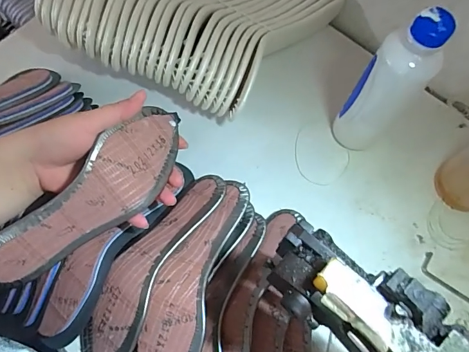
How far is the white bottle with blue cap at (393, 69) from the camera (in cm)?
39.5
